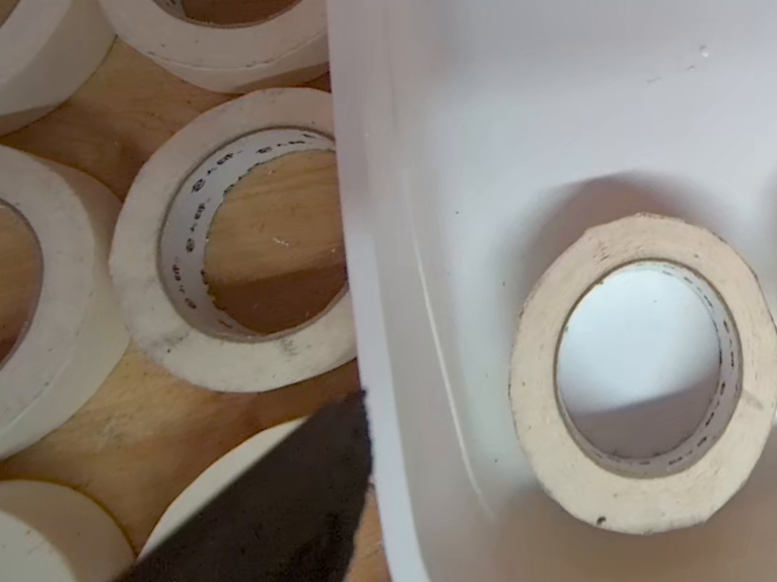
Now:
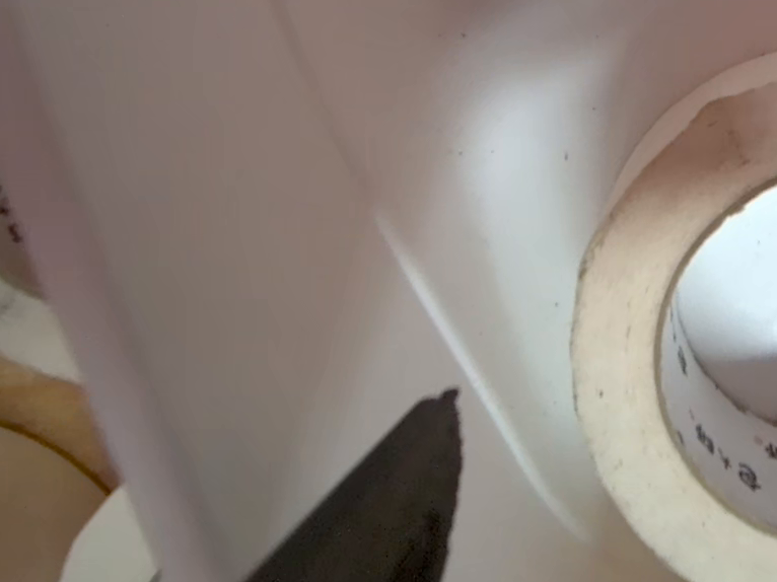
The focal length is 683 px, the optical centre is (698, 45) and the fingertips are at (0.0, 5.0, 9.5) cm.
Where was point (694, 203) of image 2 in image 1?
[579, 277]
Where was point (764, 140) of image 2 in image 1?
[614, 246]
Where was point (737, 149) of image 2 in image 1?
[602, 250]
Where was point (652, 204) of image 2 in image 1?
[557, 279]
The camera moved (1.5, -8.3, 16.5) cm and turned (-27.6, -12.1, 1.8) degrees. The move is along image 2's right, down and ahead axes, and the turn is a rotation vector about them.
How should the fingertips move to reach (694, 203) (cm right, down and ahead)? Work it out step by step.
Same point in image 1: (579, 277)
Lens distortion: small
Without the rotation = (579, 277) rotated by (27.6, 12.1, -1.8) degrees = (731, -62)
Shift in y = -62 - 203 = -265 px
Pixels from centre = -62 - 45 = -107 px
Depth = (focal length × move down - pixels from centre × move ahead) / shift = (683 × (-8.3) - (-107) × 16.5) / (-265) = (-5668.9 - (-1765.5)) / (-265) = -3903.4 / (-265) = 14.7 cm
Right of the camera ≈ -0.1 cm
Down from the camera ≈ 3.2 cm
From the fingertips = (right, down, depth) - fingertips = (-0.1, 3.2, 14.7) - (0.0, 5.0, 9.5) = (-0.1, -1.8, 5.2) cm
Is that point where the fingertips would close? no
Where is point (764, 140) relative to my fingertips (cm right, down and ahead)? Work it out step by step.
Same point in image 1: (614, 246)
Lens distortion: small, but non-square pixels can throw off triangulation
Depth ≈ 13.6 cm
Right of the camera = (x - centre x) × depth / focal length = (764 - 698) × 13.6 / 683 = 1.3 cm
Down from the camera = (y - centre y) × depth / focal length = (140 - 45) × 13.6 / 683 = 1.9 cm
From the fingertips = (right, down, depth) - fingertips = (1.3, 1.9, 13.6) - (0.0, 5.0, 9.5) = (1.3, -3.1, 4.1) cm
Is that point where the fingertips would close? no
